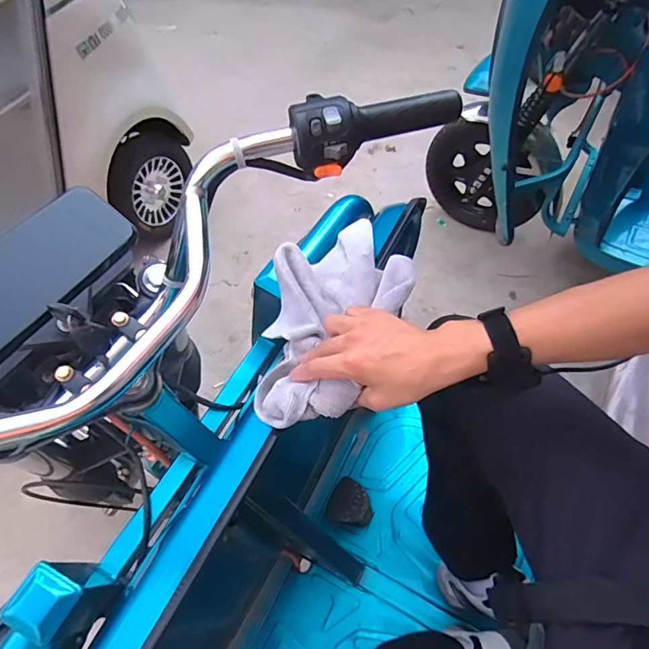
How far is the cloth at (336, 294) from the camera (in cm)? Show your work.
Edges: (362, 218), (334, 418)
Real size ≈ 23.4 cm
Apparent size = √((362 − 334)² + (418 − 218)²) = 202 px
Focal length ≈ 460 px
Depth = focal length × real size ÷ apparent size = 460 × 23.4 ÷ 202 = 53.3 cm
